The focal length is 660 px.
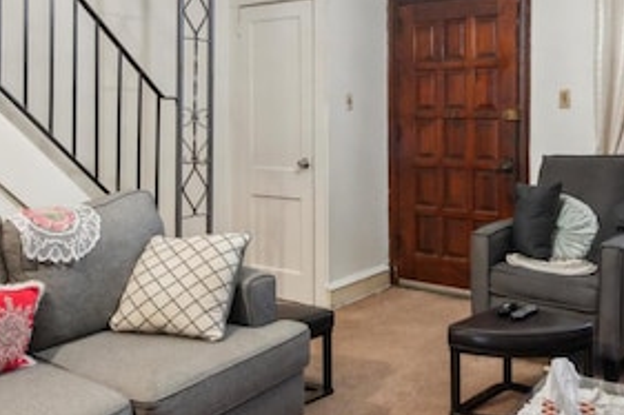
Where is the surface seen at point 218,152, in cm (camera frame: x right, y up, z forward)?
(-64, 41, 476)

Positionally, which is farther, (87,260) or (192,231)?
(192,231)

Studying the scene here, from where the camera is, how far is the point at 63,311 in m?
2.54

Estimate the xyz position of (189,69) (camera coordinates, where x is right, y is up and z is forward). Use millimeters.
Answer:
(-804, 939, 4442)

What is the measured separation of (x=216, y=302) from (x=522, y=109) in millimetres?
2590

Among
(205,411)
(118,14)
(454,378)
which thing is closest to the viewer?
(205,411)

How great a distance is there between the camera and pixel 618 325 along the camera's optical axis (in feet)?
9.90

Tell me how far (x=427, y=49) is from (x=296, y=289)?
1899mm

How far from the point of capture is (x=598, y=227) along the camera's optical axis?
352cm

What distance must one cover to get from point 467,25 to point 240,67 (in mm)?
1632

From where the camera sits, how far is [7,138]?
9.31 feet

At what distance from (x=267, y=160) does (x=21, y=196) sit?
6.43 feet

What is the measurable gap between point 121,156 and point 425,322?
208cm

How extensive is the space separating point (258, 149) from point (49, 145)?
149 cm

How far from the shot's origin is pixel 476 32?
432 cm

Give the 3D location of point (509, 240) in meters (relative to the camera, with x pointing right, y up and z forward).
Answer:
(1.10, -0.18, 3.61)

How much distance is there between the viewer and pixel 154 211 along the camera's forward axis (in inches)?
115

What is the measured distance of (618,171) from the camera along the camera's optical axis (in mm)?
3570

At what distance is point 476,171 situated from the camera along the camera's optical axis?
4.43 meters

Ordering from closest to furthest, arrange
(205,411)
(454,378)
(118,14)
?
(205,411), (454,378), (118,14)

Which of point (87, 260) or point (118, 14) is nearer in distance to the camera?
point (87, 260)

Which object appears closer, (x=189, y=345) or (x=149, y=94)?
(x=189, y=345)

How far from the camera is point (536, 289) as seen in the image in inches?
129
